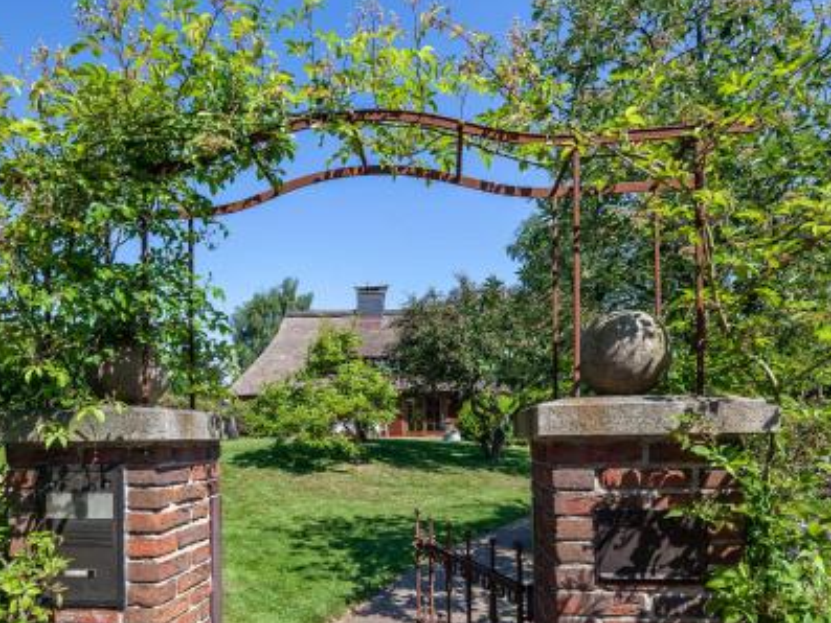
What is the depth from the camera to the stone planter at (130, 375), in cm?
270.3
